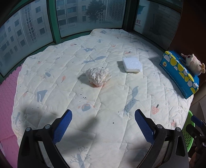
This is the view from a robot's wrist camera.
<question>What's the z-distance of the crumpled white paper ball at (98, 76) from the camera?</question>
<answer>7.6 inches</answer>
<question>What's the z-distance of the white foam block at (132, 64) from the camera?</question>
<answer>9.9 inches</answer>
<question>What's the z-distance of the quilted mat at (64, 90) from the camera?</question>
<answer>8.5 inches</answer>
